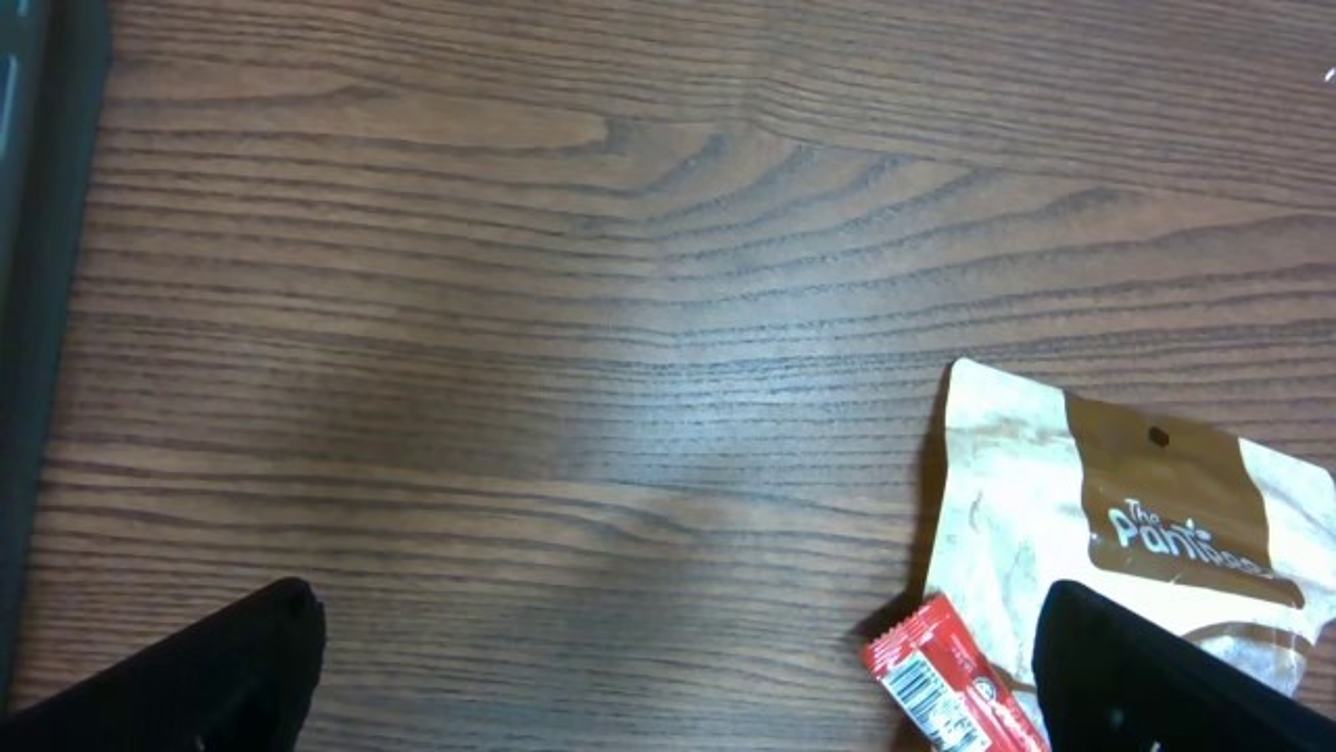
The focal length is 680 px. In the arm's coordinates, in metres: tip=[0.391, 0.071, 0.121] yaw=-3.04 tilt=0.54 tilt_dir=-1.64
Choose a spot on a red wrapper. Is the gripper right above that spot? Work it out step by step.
Red wrapper: pixel (925, 659)
Going straight down, the gripper lands at: (626, 511)
Offset right in the image: about 0.094 m
Offset up in the image: about -0.044 m
Image right, in the arm's axes = (cos(yaw), sin(yaw)) = (cos(-3.04), sin(-3.04)) = (-0.995, -0.101)
Image up, in the arm's axes = (-sin(yaw), cos(yaw)) = (0.101, -0.995)
Move = offset right * image right + offset up * image up = 0.094 * (-0.995, -0.101) + (-0.044) * (0.101, -0.995) = (-0.098, 0.034) m
Target = tip + move = (0.391, 0.071) + (-0.098, 0.034) = (0.293, 0.105) m
Length of the move = sqrt((-0.098)^2 + 0.034^2) = 0.104 m
Lined up (within 0.02 m)? 0.104 >= 0.02, so no
